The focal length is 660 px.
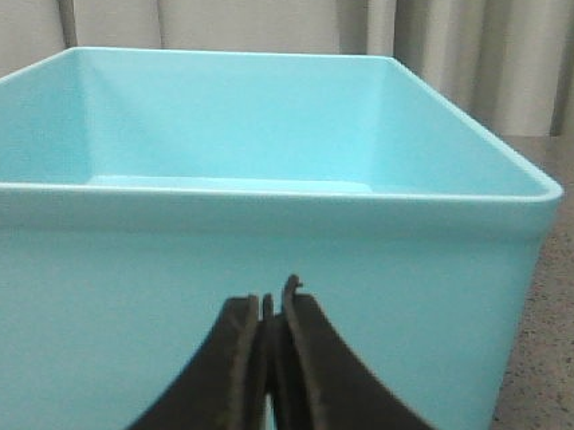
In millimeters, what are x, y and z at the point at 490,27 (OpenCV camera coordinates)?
(215, -200, 700)

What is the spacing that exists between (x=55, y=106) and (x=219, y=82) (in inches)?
4.72

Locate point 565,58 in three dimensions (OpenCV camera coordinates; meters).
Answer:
(0.292, -0.165, 0.698)

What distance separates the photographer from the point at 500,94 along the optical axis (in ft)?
2.34

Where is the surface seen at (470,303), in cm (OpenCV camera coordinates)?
(5.8, 2.8, 21.3)

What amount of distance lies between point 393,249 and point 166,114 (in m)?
0.33

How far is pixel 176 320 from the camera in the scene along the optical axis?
0.705ft

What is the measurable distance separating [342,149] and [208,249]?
0.32 metres

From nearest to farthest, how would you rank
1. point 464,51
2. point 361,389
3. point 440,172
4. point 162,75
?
point 361,389, point 440,172, point 162,75, point 464,51

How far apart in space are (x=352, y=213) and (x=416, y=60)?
0.54m

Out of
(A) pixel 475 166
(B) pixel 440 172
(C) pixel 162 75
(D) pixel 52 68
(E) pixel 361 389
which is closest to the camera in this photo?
(E) pixel 361 389

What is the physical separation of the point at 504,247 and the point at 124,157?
363mm

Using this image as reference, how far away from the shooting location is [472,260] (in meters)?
0.20

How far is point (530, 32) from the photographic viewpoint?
0.67 m

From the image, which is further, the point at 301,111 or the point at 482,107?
the point at 482,107

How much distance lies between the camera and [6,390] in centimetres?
22.7

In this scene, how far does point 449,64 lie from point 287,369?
640 mm

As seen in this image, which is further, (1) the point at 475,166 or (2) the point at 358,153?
(2) the point at 358,153

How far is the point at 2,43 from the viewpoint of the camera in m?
0.63

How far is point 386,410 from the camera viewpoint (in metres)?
0.07

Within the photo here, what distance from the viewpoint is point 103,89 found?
48.7 centimetres

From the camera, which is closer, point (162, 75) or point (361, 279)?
point (361, 279)

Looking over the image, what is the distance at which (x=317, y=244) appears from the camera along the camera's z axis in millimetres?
202
